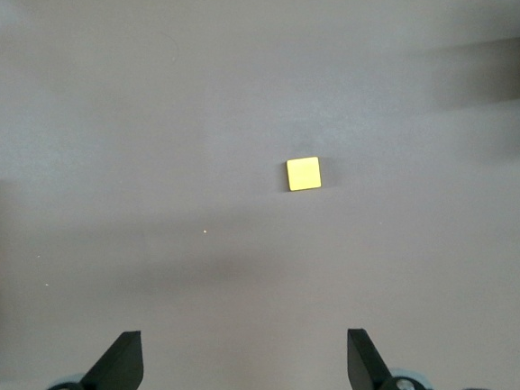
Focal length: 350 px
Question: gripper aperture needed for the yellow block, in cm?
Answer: ~5.0 centimetres

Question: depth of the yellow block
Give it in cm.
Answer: ~56.9 centimetres

